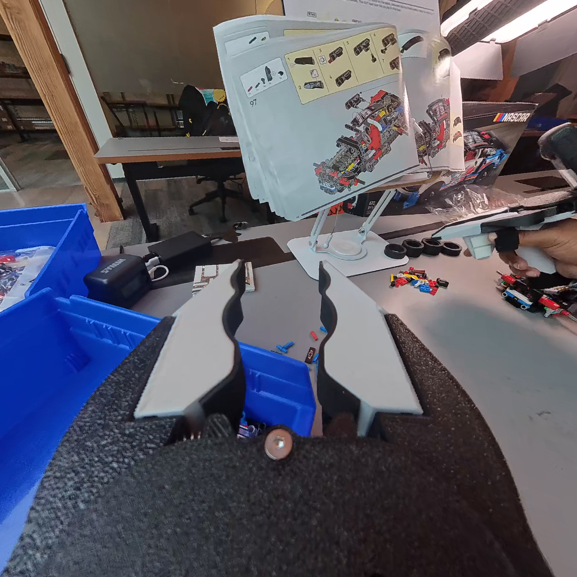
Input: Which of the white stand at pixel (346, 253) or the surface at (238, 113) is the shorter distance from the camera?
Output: the surface at (238, 113)
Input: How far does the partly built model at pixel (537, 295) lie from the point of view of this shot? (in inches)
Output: 14.9 inches
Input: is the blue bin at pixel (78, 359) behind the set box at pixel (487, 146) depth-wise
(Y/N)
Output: N
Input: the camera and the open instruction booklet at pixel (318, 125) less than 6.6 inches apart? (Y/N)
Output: N
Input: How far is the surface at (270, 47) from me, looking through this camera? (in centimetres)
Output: 29.4 centimetres
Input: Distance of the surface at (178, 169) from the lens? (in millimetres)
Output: 1553 millimetres
